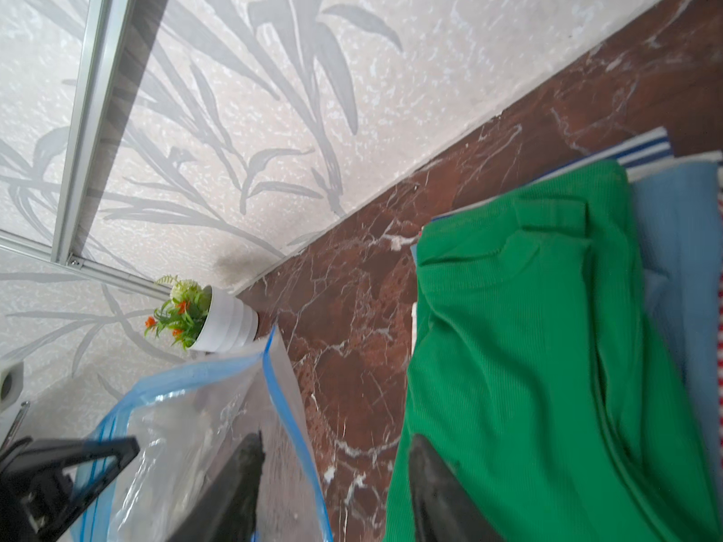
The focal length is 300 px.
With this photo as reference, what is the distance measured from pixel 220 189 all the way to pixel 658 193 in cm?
55.9

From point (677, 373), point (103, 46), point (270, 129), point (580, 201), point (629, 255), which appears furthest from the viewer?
point (270, 129)

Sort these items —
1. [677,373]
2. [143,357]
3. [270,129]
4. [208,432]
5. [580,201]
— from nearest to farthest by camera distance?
[677,373], [580,201], [208,432], [270,129], [143,357]

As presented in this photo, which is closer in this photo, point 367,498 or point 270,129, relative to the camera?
point 367,498

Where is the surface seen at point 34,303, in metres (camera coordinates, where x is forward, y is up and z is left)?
(0.635, -0.070, 0.765)

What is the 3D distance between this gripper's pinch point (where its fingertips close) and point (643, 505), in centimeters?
16.3

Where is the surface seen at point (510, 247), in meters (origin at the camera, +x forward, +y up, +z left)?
(0.248, 0.017, -0.113)

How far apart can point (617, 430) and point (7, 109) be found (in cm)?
75.0

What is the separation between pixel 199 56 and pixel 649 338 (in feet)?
1.59

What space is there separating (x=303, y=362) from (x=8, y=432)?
565 mm

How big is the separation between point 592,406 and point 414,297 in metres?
0.21

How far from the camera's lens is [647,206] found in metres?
0.21

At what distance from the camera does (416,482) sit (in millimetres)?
86

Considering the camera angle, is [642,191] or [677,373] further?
[642,191]

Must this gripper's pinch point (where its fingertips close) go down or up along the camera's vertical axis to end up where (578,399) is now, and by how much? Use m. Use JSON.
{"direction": "down", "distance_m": 0.019}

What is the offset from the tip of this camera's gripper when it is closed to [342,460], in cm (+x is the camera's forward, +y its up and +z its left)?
(27.7, -16.5, 1.5)

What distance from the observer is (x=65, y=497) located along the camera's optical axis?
218 mm

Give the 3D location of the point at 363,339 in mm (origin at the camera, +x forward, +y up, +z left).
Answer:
(418, -87, 0)

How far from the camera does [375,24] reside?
1.118 ft

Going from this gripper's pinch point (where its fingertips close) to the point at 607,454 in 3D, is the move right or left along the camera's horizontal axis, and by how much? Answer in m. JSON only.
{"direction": "right", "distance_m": 0.137}

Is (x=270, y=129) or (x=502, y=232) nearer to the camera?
(x=502, y=232)

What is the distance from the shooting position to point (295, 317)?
1.814 ft

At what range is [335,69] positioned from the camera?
0.38 meters

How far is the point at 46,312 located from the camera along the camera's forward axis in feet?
2.12

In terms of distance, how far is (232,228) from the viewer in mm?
628

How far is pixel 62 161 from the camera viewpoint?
18.53 inches

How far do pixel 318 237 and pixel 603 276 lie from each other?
1.505 feet
